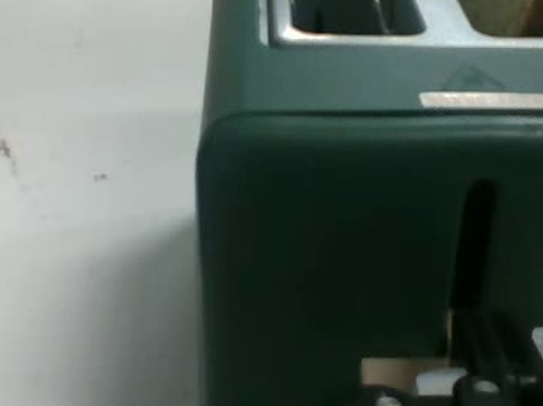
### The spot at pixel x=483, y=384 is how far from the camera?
Roughly 0.145 m.

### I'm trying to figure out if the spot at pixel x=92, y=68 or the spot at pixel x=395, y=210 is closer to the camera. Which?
The spot at pixel x=395, y=210.

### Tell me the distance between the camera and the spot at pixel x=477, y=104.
Roughly 0.195 m.

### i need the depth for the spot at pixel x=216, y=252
Roughly 0.205 m.

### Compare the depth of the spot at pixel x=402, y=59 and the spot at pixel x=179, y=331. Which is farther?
The spot at pixel x=179, y=331.

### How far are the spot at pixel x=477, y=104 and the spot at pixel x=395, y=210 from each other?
Roughly 0.029 m.

